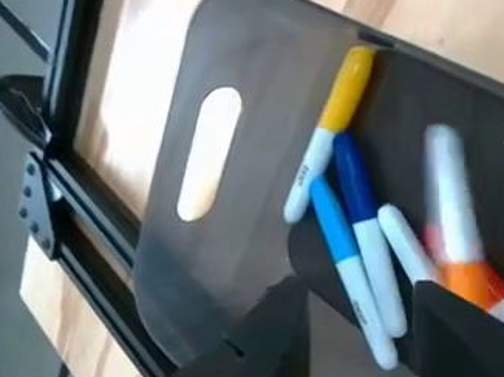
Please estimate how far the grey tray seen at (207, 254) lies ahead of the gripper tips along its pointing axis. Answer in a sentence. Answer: The forward offset of the grey tray seen at (207, 254) from the gripper's fingertips along the tool axis is 6.9 in.
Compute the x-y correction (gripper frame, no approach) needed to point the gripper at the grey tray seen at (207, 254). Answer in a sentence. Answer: The alignment correction needed for the grey tray seen at (207, 254) in the end effector's frame is 3.0 in to the left and 2.7 in down.
